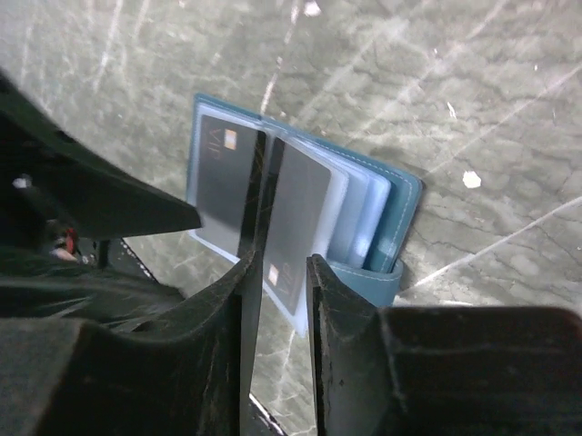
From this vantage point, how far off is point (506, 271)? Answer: roughly 0.147 m
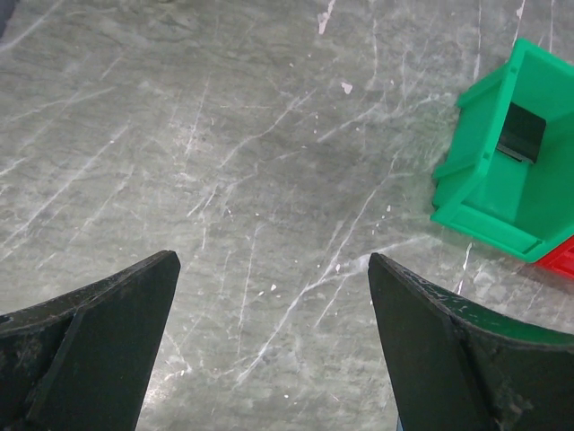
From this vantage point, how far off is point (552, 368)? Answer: roughly 0.053 m
